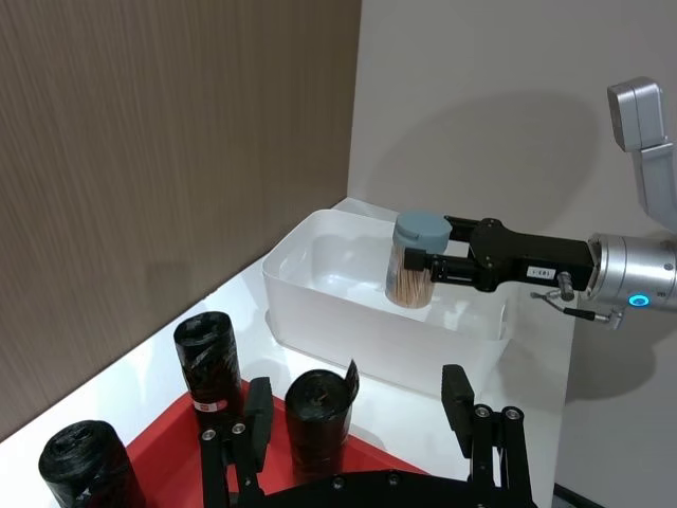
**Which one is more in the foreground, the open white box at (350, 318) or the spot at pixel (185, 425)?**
The spot at pixel (185, 425), it seems.

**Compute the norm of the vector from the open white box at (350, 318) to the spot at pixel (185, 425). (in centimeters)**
Close to 19.7 cm.

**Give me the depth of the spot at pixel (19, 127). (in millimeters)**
347 mm.

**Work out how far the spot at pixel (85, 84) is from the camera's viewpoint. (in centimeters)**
38.1 cm, roughly.

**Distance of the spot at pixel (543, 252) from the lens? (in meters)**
Roughly 0.344 m from the viewpoint.

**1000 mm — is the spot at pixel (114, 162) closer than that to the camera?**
yes

